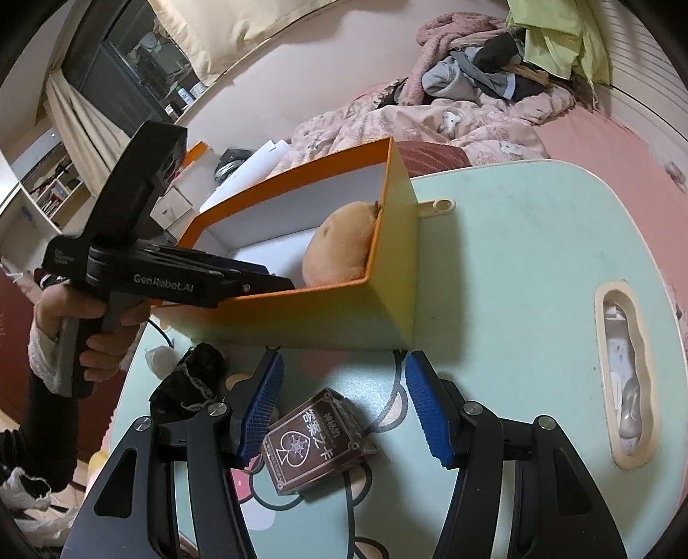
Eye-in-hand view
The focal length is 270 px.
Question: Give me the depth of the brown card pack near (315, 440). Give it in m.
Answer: 0.112 m, roughly.

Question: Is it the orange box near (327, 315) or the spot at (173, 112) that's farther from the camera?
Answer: Probably the spot at (173, 112).

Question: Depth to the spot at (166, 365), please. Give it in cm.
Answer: Approximately 19.5 cm.

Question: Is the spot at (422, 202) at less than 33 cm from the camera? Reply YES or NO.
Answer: YES

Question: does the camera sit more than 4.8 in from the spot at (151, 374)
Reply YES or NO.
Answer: YES

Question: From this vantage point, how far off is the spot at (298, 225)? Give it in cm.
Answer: Close to 25.9 cm.

